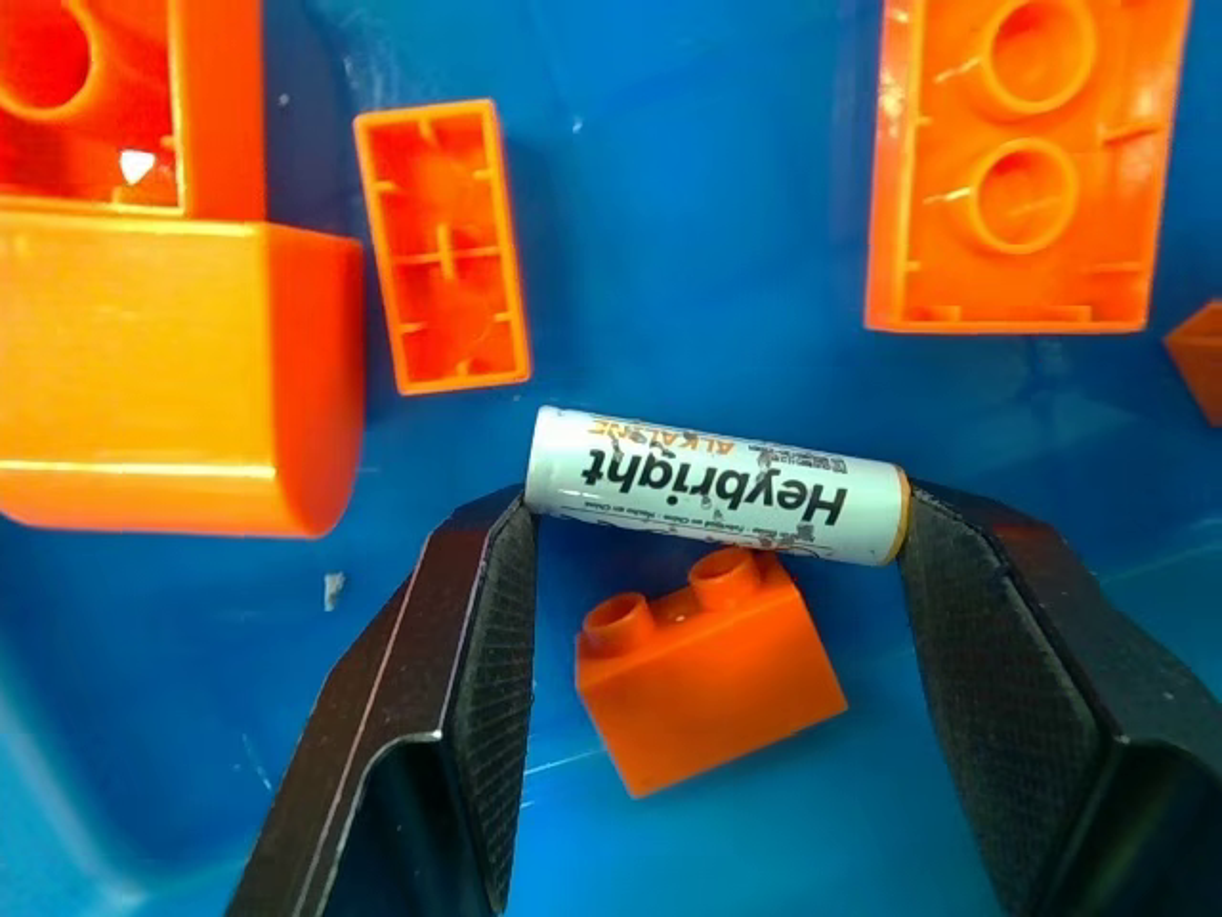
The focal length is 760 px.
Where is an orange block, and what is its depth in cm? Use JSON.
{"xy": [697, 677], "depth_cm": 9.8}
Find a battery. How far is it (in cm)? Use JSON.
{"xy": [680, 482], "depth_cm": 9.3}
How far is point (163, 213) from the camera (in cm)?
7.3
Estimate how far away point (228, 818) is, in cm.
11.4
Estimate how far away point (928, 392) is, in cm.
10.5
